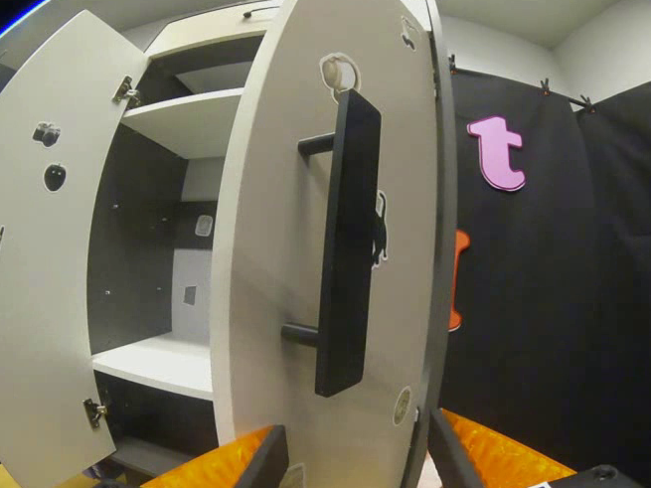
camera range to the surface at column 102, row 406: 37 centimeters.
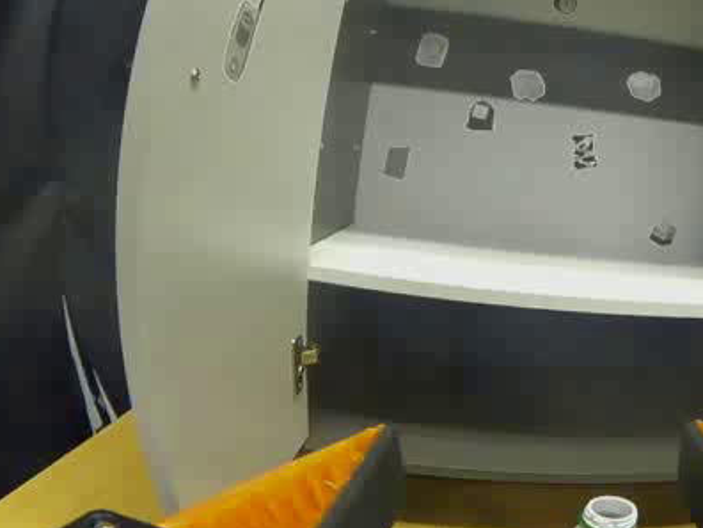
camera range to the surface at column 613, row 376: 70 centimeters.
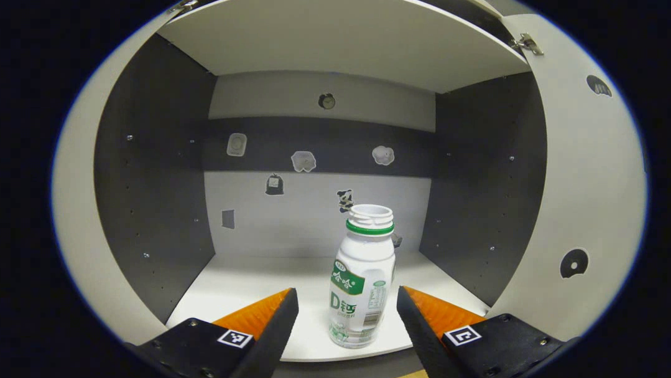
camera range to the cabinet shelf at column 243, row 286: 29 centimeters.
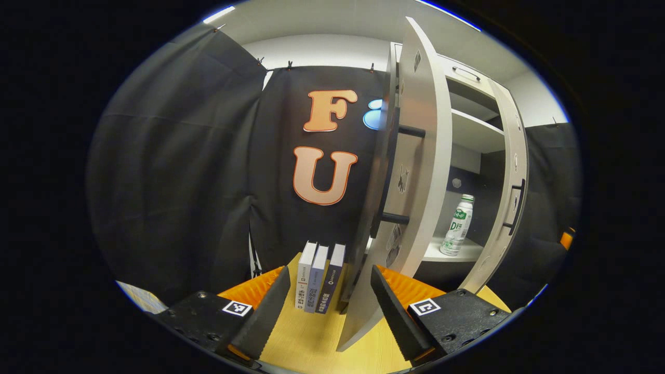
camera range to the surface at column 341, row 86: 83 centimeters.
